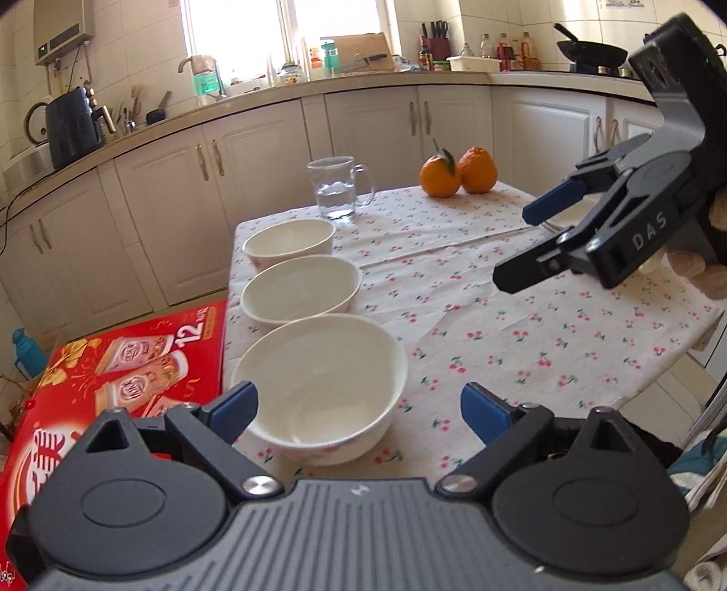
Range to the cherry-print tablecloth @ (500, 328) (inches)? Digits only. 11.4
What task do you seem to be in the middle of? Arranging or picking up bowls
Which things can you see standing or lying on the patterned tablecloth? Bowls, a glass mug, orange fruits
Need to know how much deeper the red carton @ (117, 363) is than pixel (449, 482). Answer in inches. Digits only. 11.4
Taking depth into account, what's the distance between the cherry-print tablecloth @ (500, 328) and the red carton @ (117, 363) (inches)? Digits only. 17.5
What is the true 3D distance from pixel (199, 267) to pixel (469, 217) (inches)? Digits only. 44.2
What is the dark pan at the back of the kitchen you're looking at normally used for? Frying or cooking food
